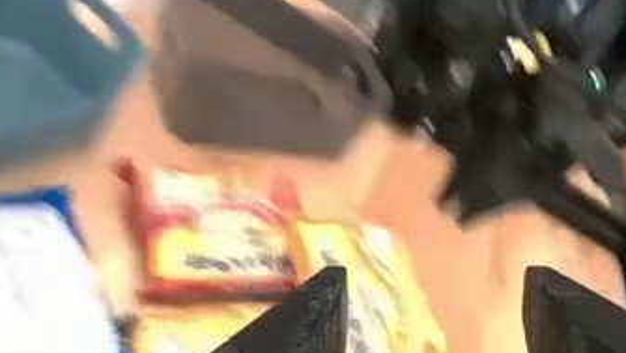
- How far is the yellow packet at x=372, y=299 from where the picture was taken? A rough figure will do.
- I'd estimate 420 mm.
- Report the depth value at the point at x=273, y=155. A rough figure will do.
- Depth: 559 mm.
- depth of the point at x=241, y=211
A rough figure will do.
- Depth: 434 mm.
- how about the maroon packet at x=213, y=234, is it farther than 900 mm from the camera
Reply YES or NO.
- NO
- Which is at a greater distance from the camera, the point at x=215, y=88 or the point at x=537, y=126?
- The point at x=215, y=88.
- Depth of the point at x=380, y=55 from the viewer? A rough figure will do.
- It's 706 mm away.
